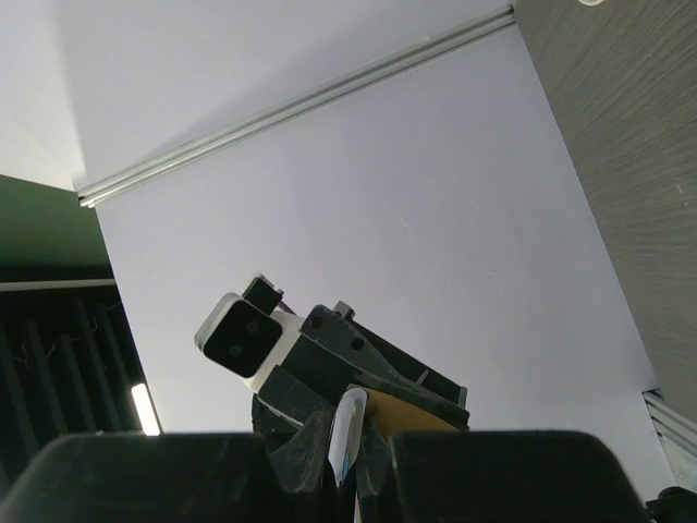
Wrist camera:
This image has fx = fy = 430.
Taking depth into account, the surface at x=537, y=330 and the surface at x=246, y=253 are 0.47 m apart.
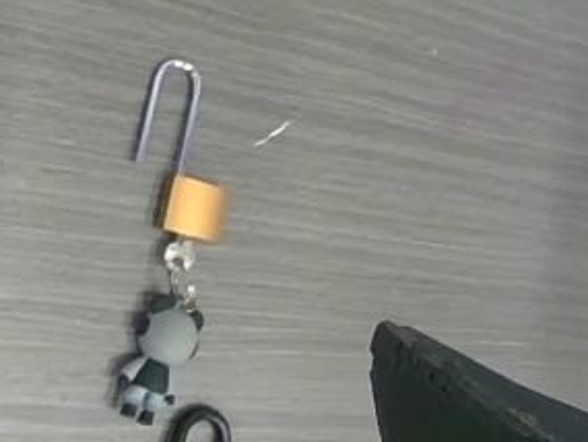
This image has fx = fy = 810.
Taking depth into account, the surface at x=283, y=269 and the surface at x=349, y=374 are 0.07 m apart.
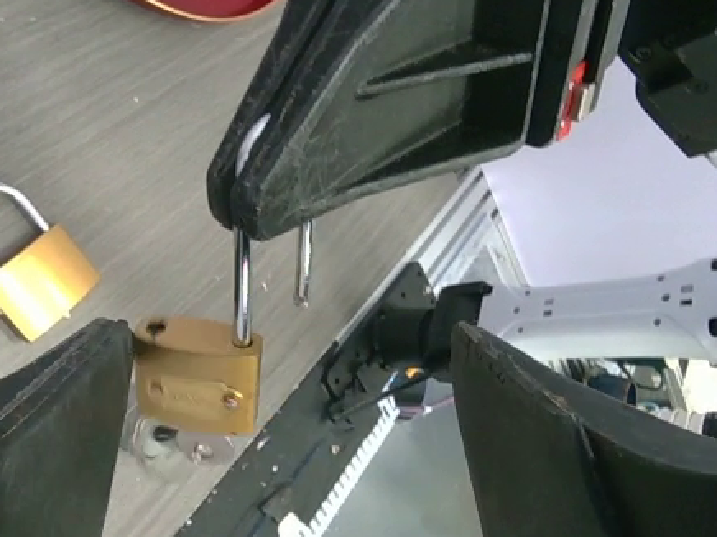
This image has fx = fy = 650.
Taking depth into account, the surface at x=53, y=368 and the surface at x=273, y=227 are 0.05 m apart.
